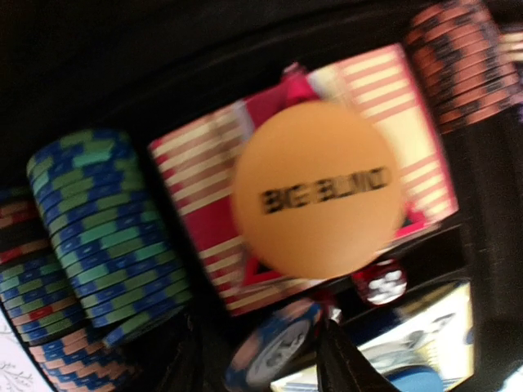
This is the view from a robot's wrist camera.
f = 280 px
sideways + vertical offset from gripper axis to the orange disc marked BIG BLIND at (319, 189)
15 mm to the right and 57 mm up should do it.
Check whether the red-and-cream striped box at (196, 163) lies right of the TCP. Return a boolean.
false
What side-to-side motion aligns the claw with the red die at (381, 282)?
About 45 mm to the right.
What's the forward offset of the red die at (381, 282) from the fingertips along the tool axis?
Still 7 mm.
How far forward must the end effector still travel before its fingertips draw level with the red-and-cream striped box at (196, 163)?
Approx. 16 mm.
